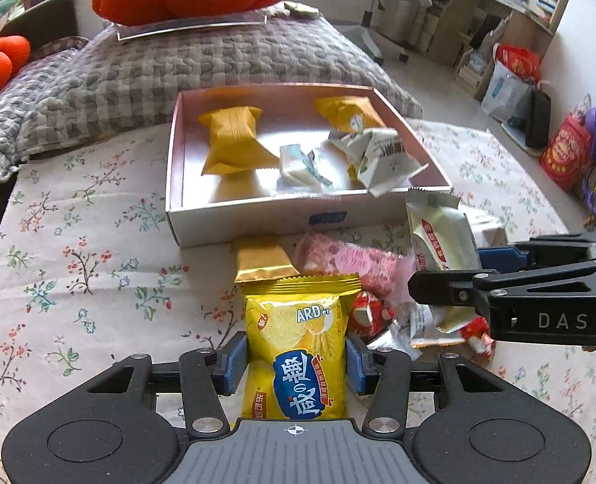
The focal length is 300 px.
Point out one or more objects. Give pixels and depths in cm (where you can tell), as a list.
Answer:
- yellow cracker packet [299,348]: 12.8 cm
- checked grey quilt [134,79]: 29.4 cm
- pink packet [348,264]: 22.1 cm
- white packet [380,156]: 23.8 cm
- open box [256,224]: 23.7 cm
- clear-wrapped white sweet [299,172]

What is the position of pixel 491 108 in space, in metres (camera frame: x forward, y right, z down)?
(1.356, 1.111, -0.795)

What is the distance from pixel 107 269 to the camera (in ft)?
0.710

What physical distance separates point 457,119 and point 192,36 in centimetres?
131.5

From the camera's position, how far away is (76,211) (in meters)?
0.242

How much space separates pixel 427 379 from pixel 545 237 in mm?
155

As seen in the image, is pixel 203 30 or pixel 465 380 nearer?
pixel 465 380

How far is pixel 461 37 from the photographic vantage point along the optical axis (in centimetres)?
159.5

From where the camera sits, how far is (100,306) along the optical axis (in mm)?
198

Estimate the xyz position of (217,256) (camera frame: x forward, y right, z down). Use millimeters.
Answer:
(240, -65, 11)

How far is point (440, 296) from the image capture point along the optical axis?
0.146m

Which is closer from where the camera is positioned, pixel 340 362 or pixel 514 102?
pixel 340 362

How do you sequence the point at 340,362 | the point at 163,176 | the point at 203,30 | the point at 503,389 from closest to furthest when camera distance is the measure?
the point at 503,389 < the point at 340,362 < the point at 163,176 < the point at 203,30

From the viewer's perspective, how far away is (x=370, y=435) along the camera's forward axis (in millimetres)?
56

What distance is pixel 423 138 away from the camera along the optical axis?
396 mm

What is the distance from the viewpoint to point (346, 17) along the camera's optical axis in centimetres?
180.1

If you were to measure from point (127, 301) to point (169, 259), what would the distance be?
0.049 m

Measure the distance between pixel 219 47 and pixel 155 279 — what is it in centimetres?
31.5
